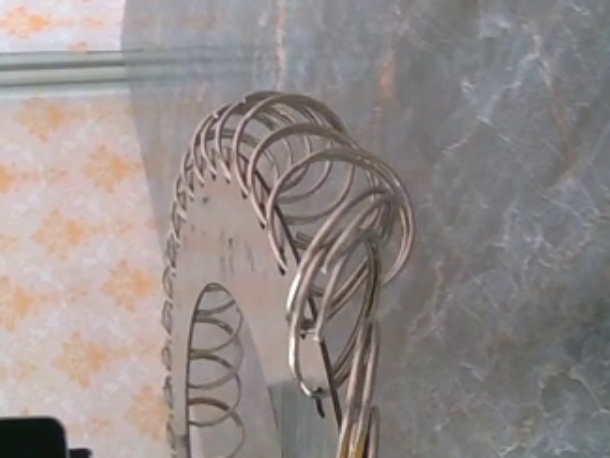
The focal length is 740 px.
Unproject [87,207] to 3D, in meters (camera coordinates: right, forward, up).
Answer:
(-0.244, 0.853, 0.023)

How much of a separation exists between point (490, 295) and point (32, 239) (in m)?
0.697

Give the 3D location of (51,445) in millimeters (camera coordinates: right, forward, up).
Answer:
(-89, 263, -77)

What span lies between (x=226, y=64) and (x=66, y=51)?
48.1 cm

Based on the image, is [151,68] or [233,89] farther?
[151,68]

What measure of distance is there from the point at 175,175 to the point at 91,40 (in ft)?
0.960

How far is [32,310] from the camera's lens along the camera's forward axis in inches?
31.48

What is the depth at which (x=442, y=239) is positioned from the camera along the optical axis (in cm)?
24.6

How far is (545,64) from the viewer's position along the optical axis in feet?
0.613

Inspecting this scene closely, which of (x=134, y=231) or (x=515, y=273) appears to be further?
(x=134, y=231)

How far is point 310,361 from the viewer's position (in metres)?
0.105

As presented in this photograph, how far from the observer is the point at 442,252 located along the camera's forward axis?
24.7 centimetres

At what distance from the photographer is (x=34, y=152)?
856mm

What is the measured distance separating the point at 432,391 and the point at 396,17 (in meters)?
0.134

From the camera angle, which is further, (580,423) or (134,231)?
(134,231)

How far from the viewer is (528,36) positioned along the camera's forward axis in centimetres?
19.1

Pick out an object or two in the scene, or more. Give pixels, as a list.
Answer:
- keyring (320, 269)

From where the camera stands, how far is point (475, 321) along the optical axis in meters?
0.233
